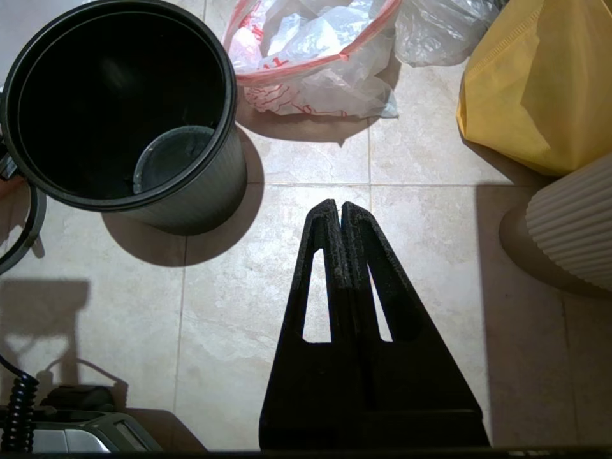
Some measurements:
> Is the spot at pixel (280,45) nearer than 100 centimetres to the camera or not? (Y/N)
Y
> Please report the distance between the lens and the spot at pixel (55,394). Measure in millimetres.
542 millimetres
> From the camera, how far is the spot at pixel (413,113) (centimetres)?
72.1 centimetres
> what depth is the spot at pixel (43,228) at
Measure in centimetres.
69.6 centimetres
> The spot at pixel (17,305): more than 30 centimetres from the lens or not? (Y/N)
Y
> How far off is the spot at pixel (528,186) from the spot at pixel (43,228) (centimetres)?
83.8 centimetres
